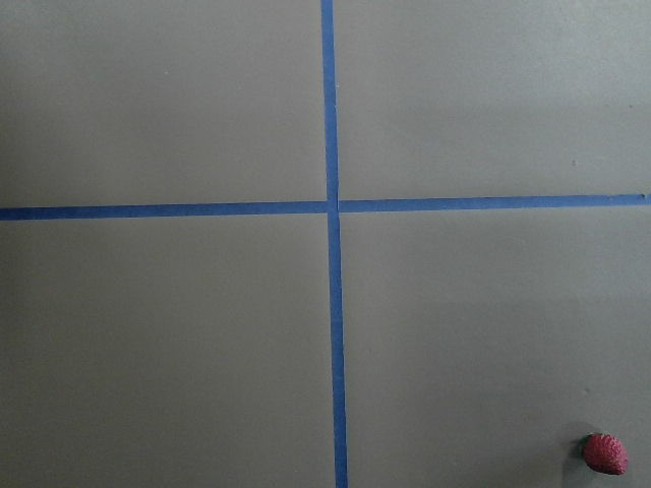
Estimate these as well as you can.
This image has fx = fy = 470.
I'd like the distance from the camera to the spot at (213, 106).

0.385 meters

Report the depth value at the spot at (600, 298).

0.394 meters

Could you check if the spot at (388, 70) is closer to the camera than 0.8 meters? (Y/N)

Y

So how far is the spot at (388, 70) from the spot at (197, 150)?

0.170 meters

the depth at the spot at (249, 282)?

0.381 meters

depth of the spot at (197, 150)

0.383 meters

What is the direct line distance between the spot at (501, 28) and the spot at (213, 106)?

0.250 meters

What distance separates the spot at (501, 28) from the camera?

0.398 meters

